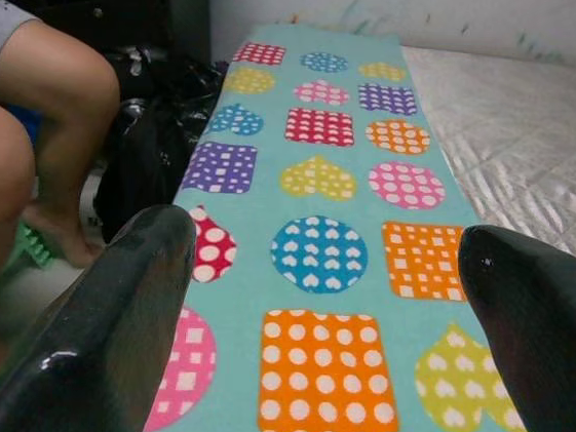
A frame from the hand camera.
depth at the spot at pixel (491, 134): 0.87 meters.
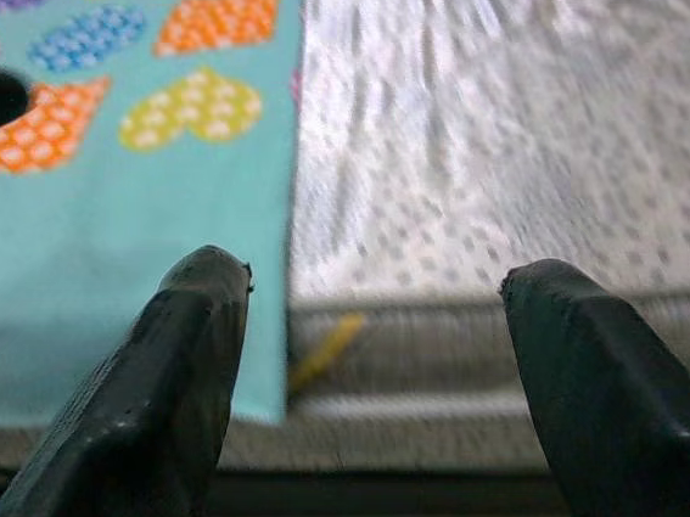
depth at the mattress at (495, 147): 0.34 meters.
